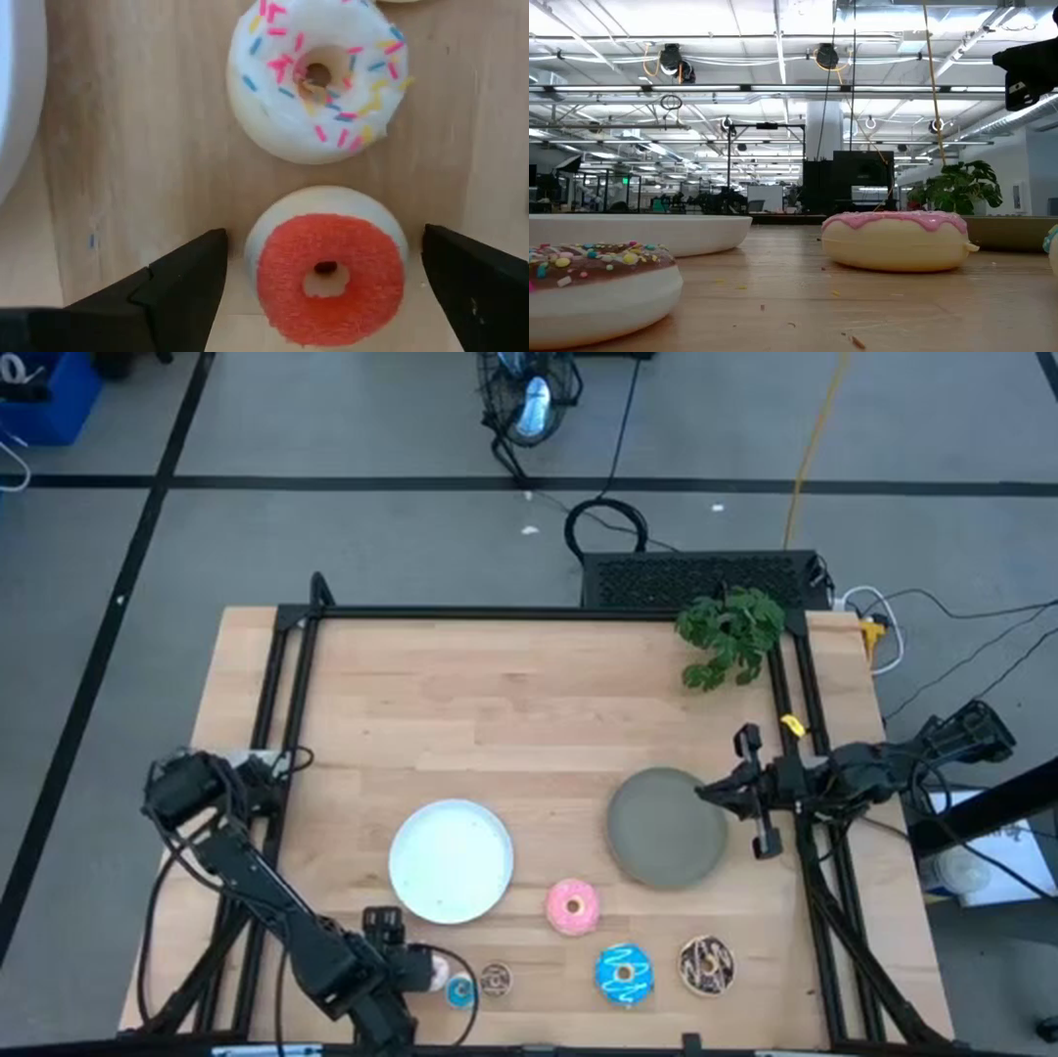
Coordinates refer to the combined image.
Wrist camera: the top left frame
[request] What's the hand-relative offset to the white sprinkled donut at pixel <318, 77> (centimeters)?
[reply] 0.3 centimetres to the left, 5.2 centimetres up, 0.2 centimetres back
[request] vertical gripper-frame offset to the red-orange donut at pixel <331, 271> (centimeters)?
[reply] 0.5 centimetres down
[request] Camera distance of the red-orange donut at pixel <331, 271> (centimeters)?
[reply] 9.7 centimetres
